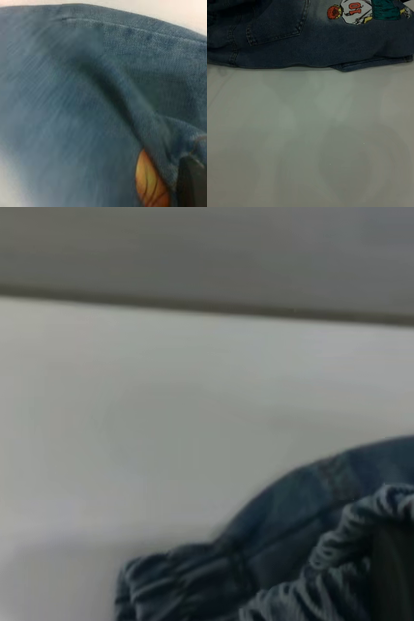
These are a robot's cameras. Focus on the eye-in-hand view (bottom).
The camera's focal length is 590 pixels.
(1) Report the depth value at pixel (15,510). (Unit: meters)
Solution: 0.228 meters
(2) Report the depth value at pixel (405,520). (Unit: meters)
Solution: 0.120 meters
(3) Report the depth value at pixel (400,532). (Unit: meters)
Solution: 0.116 meters
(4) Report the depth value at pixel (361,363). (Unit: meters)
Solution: 0.283 meters
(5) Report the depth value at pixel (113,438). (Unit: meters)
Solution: 0.247 meters
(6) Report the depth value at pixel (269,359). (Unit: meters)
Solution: 0.275 meters
